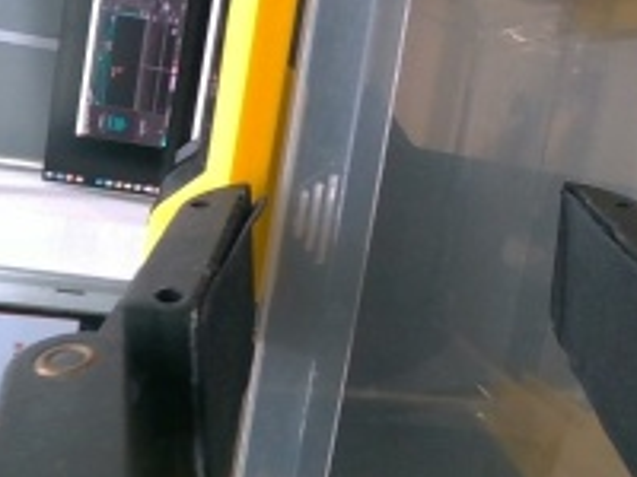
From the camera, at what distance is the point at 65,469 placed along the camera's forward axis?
2.10 inches

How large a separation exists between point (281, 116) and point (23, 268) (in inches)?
49.01

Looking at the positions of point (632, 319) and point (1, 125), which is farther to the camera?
point (1, 125)

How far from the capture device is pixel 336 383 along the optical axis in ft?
0.323

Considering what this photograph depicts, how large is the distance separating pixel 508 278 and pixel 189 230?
0.206ft

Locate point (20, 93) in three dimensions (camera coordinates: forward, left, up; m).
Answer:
(1.881, 0.809, 0.396)

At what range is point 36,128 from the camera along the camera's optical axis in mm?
1898

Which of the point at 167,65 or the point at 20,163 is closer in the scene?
the point at 167,65

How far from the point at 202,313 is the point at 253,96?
4.5 centimetres

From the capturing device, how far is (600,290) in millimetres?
88

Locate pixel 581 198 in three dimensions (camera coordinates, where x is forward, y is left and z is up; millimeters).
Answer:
(95, -36, 6)

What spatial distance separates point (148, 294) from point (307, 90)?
0.043 meters

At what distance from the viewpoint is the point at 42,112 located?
1888mm

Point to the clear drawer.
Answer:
[329, 214]

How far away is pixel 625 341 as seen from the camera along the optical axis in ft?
0.270

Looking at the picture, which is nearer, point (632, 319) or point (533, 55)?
point (632, 319)

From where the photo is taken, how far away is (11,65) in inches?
73.51

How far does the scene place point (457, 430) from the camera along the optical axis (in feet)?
0.446
